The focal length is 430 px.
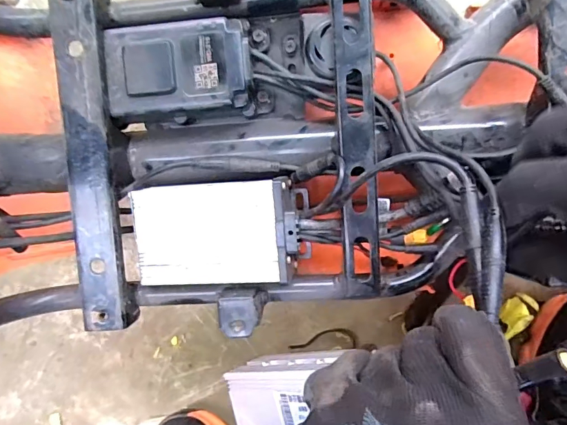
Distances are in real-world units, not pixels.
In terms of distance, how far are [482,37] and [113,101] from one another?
0.799 feet

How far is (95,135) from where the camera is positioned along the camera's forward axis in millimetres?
281

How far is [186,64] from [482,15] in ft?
0.637

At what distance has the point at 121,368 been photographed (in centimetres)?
53.0

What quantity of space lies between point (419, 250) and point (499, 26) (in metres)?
0.154

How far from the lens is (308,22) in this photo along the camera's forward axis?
27.8 cm

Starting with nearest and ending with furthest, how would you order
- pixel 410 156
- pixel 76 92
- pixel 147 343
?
pixel 410 156
pixel 76 92
pixel 147 343

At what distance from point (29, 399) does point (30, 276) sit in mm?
151

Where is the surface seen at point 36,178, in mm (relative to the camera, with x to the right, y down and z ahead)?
(-168, -23, 294)

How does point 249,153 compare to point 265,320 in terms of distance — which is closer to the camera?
point 249,153

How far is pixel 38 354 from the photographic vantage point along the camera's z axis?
531 mm

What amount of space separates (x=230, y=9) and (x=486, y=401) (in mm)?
262

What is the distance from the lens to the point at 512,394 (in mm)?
148

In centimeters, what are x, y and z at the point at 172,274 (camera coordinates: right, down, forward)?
(-7.9, 4.4, 30.6)

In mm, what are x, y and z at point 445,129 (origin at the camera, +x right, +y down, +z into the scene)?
(106, -55, 284)

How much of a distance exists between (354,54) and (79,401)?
515 mm

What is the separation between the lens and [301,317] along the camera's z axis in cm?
52.1

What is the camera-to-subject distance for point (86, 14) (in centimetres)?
27.3

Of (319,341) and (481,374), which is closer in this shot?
(481,374)

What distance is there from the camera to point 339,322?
518mm

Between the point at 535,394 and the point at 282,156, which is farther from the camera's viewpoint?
the point at 535,394

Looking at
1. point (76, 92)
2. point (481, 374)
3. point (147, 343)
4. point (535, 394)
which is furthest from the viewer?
point (147, 343)

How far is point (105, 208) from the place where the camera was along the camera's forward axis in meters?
0.286
